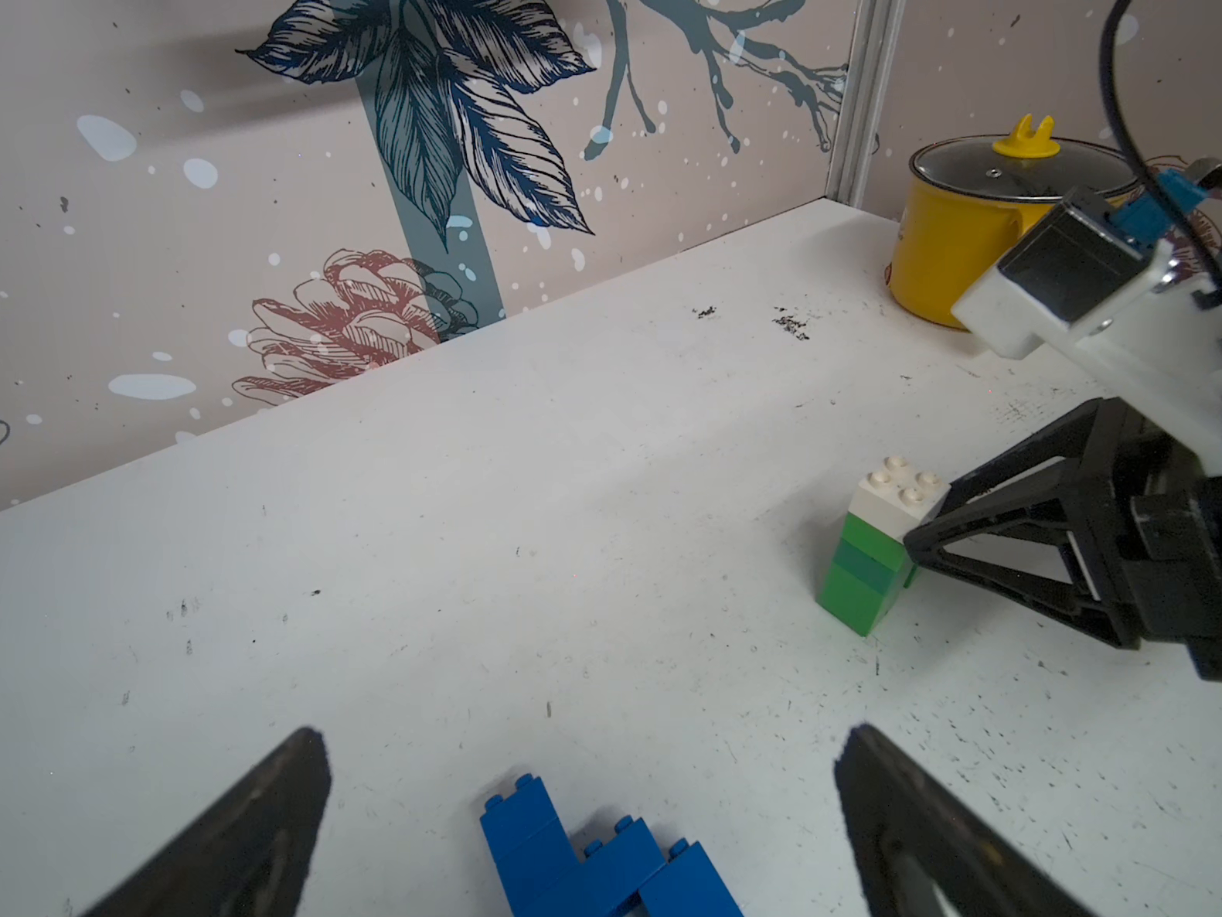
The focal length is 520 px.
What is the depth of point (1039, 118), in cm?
57.6
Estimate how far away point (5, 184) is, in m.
0.401
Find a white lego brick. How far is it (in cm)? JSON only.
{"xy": [900, 494], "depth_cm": 25.8}
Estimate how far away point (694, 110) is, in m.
0.651
